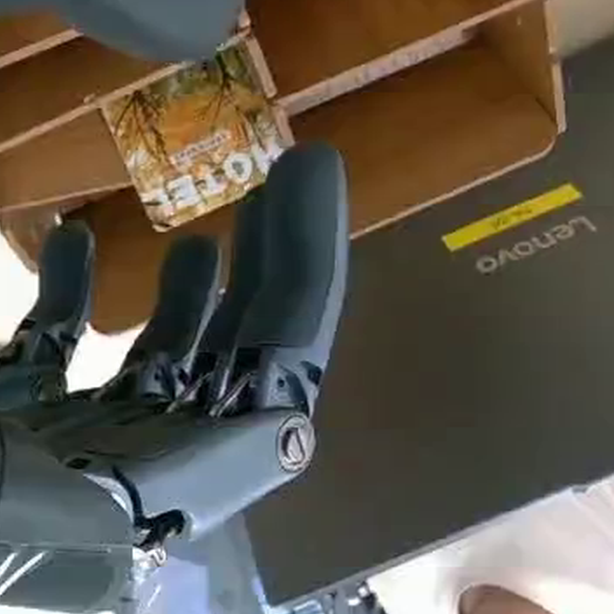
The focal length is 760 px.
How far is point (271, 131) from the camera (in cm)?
26.7
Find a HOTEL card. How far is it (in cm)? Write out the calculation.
Location: (201, 156)
Edge pixels: (127, 173), (273, 105)
Apparent size = sqrt((273 - 127)^2 + (173 - 105)^2) = 161 px
Actual size ≈ 5.7 cm
Distance = focal length * actual size / apparent size = 760 * 5.7 / 161 = 26.9 cm
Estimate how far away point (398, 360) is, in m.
0.353
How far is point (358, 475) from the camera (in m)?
0.320
